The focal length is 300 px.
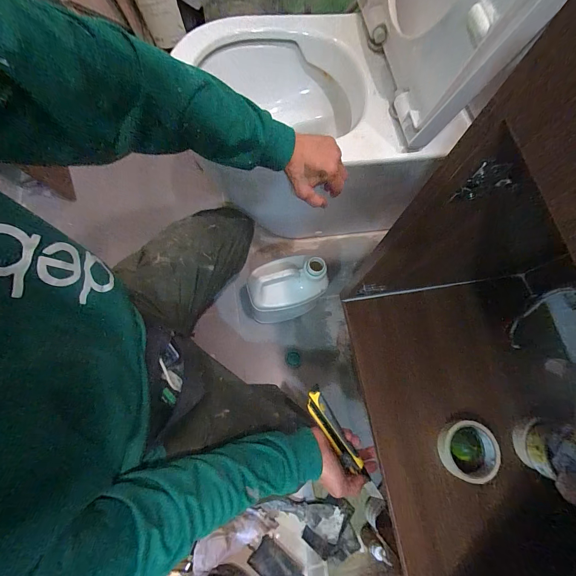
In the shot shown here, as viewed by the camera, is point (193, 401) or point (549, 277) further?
point (549, 277)

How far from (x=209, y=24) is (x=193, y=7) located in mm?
558

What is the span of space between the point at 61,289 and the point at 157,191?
0.676m

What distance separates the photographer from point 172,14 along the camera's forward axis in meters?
0.973

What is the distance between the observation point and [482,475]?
1.656 ft

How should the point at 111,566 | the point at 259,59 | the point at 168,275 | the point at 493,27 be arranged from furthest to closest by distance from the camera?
1. the point at 259,59
2. the point at 168,275
3. the point at 493,27
4. the point at 111,566

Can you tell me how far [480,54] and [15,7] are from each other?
50.6 centimetres

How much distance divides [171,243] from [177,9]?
89.8cm

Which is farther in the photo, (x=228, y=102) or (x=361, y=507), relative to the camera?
(x=361, y=507)

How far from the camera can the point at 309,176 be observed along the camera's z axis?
1.546 feet

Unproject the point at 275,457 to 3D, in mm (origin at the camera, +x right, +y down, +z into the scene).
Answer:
(-18, 248, 444)

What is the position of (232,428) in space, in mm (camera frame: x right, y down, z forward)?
(-99, 251, 542)

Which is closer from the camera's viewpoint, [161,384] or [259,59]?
[161,384]

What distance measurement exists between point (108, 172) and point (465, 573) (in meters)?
1.209

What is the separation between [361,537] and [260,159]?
32.56 inches

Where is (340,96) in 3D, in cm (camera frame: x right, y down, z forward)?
(12.3, -44.9, 71.2)

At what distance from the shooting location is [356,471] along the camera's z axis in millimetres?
500

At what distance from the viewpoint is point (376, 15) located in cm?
61.2

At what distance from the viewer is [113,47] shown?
0.292m

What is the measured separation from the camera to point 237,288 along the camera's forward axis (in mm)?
852

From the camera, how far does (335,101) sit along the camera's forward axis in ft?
2.361

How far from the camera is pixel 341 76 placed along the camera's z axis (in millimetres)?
682

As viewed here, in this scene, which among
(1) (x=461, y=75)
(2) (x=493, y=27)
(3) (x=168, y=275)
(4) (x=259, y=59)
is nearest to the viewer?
(2) (x=493, y=27)
